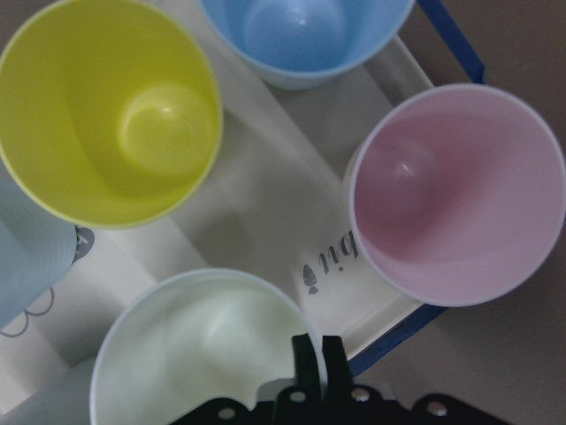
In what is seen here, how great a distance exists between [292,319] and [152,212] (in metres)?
0.083

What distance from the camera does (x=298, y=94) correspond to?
0.704 ft

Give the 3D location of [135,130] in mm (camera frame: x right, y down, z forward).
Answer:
(-78, -44, 215)

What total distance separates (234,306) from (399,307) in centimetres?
9.1

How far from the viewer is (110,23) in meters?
0.144

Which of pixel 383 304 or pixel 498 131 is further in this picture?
pixel 383 304

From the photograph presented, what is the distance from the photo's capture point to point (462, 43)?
0.218 m

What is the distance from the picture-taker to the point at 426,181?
0.713 feet

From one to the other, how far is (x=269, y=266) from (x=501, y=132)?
130 mm

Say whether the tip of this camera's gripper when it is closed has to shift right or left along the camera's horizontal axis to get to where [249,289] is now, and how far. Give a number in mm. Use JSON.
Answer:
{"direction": "left", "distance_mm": 30}

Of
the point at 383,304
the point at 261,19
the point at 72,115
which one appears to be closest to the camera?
the point at 72,115

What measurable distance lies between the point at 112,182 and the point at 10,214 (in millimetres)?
42

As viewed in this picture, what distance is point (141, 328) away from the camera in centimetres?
16.9

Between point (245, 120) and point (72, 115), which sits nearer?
point (72, 115)

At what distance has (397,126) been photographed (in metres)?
0.191

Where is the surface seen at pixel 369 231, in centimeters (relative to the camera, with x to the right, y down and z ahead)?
(4.2, 0.9, 20.7)

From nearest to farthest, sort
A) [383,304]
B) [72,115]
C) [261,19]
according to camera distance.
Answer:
1. [72,115]
2. [261,19]
3. [383,304]

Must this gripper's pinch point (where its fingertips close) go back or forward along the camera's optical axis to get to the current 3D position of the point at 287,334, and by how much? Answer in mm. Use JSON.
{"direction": "forward", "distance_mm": 38}

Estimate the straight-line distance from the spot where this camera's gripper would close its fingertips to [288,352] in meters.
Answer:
0.039

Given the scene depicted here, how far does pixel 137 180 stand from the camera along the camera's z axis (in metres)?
0.205

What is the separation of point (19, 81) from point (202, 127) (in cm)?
8.9

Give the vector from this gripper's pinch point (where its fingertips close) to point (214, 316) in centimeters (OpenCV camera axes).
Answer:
(-4.8, -0.6, 4.6)

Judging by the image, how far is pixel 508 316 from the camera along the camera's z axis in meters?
0.236

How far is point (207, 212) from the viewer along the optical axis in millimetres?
222

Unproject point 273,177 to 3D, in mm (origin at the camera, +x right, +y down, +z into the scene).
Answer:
(-6, -20, 220)

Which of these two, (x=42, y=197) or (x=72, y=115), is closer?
(x=42, y=197)

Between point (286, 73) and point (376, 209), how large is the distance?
0.355 feet
